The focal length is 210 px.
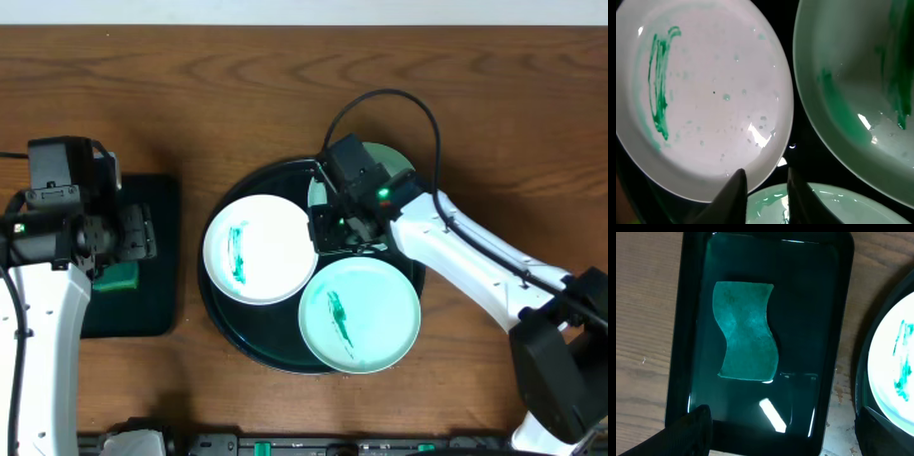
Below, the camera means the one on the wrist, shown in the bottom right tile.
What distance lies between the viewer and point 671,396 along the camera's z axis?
262mm

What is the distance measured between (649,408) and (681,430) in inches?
10.77

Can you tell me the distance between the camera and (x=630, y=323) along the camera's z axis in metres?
0.302

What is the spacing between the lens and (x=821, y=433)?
25.1 centimetres

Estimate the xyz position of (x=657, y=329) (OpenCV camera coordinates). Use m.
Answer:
(-0.146, -0.020, 0.296)

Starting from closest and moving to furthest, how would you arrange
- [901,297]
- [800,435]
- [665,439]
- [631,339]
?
[665,439] → [901,297] → [800,435] → [631,339]

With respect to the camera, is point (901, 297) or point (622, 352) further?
point (622, 352)

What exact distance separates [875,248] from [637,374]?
361 mm

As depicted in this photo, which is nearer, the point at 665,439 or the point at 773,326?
the point at 665,439

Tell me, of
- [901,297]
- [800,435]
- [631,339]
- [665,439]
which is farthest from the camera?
[631,339]

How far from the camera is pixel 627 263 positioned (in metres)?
0.299

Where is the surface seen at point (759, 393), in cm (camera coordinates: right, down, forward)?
(-0.7, 6.6, 27.7)

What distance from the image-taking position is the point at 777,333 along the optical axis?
26.8cm

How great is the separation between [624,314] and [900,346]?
368mm

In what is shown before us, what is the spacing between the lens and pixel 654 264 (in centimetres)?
29.3

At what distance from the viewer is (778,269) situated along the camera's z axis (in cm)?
26.3

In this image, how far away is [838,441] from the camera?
10.47 inches

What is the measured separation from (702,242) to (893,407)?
1.048 ft

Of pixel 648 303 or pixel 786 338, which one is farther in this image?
pixel 648 303

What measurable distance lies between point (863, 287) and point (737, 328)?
0.166 m

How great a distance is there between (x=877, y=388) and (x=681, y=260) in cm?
27.7

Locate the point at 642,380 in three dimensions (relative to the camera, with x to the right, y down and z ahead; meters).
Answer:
(-0.170, 0.051, 0.304)

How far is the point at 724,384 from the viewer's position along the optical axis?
11.15 inches
